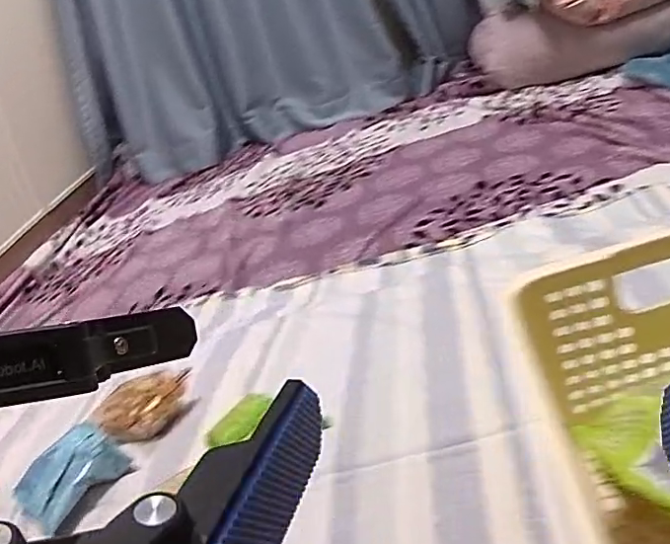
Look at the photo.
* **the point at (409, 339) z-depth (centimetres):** 50.2
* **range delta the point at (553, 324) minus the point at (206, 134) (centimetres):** -134.8
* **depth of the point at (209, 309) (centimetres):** 88.1
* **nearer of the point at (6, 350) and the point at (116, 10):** point at (6, 350)
